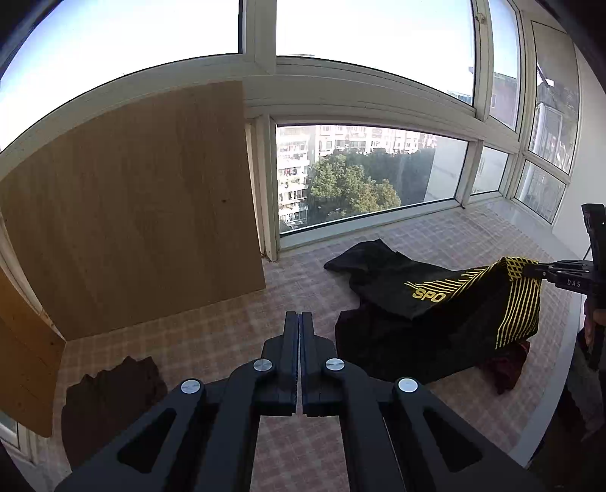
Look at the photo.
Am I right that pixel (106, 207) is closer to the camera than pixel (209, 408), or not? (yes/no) No
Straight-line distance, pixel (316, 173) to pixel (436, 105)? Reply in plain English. Approximately 0.394 m.
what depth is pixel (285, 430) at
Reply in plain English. That's 0.252 m.
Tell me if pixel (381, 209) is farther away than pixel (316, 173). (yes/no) Yes
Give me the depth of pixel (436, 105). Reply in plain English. About 0.439 m from the camera.
